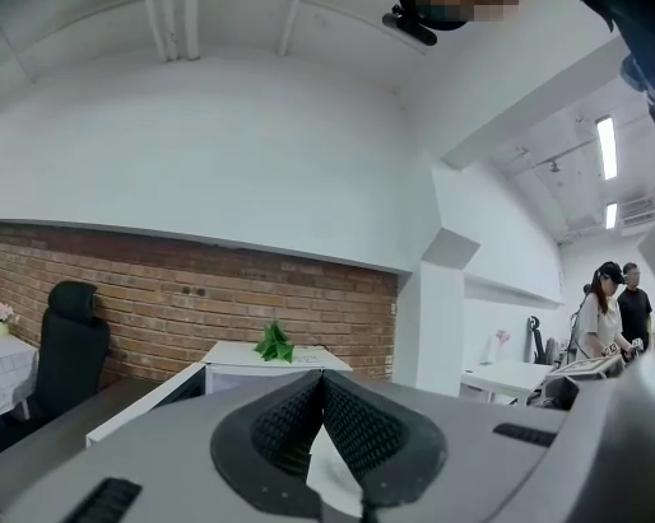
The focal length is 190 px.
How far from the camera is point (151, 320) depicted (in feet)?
2.09

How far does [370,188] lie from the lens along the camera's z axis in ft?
3.49

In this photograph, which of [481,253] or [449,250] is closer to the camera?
[449,250]

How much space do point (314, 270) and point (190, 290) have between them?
596mm

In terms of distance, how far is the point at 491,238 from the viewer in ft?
5.08

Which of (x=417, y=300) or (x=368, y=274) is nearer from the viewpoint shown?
(x=417, y=300)

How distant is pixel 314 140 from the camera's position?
1007mm

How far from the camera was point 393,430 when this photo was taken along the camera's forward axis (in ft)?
0.18

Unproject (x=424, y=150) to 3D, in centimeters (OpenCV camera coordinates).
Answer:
(62.3, -71.9, 108.8)

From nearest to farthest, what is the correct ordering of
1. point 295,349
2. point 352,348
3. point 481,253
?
point 295,349 → point 352,348 → point 481,253

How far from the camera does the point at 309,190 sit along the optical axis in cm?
91.3

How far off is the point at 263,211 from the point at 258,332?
543 mm

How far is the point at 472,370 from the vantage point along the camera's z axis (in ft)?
3.71

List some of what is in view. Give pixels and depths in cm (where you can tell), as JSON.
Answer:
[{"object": "green ornament", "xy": [274, 342], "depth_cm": 54.1}, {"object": "black office chair", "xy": [68, 336]}]

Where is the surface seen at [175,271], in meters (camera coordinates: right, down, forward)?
(-0.687, 0.034, 0.728)

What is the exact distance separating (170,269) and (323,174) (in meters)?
0.87

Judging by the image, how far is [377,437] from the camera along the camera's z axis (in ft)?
0.19

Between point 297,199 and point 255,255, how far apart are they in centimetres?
33.1
